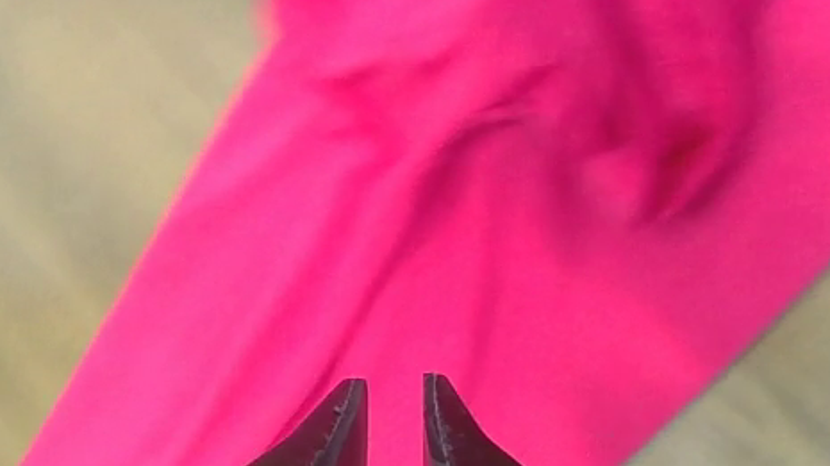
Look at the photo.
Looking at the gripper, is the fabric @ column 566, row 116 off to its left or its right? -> right
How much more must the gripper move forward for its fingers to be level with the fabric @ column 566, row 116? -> roughly 8.8 cm
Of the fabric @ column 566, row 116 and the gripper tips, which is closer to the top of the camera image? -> the fabric @ column 566, row 116
